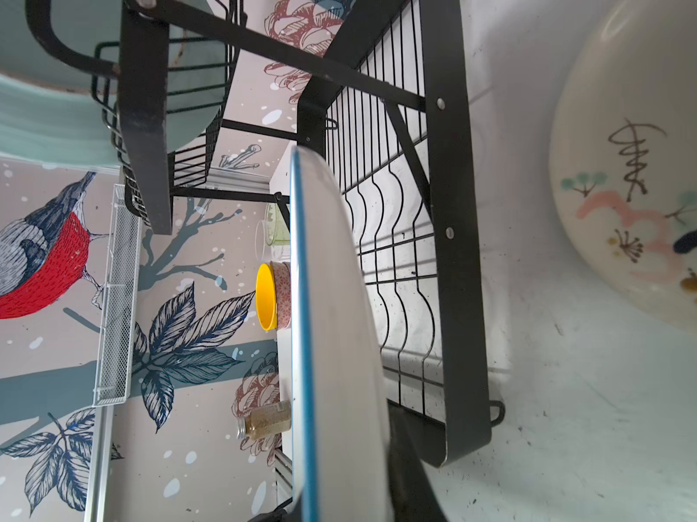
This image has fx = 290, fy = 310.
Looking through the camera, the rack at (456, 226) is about 21.4 cm away.
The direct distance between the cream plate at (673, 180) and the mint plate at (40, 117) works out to 33.7 cm.
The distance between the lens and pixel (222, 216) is 89.8 cm.
